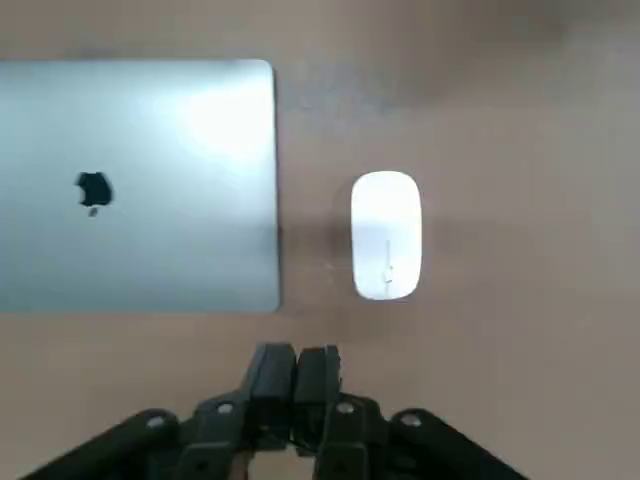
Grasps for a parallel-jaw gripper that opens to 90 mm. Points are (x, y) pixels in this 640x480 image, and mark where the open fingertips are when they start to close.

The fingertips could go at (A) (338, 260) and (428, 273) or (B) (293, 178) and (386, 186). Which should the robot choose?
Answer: A

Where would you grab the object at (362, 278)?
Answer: [[338, 237], [429, 235]]

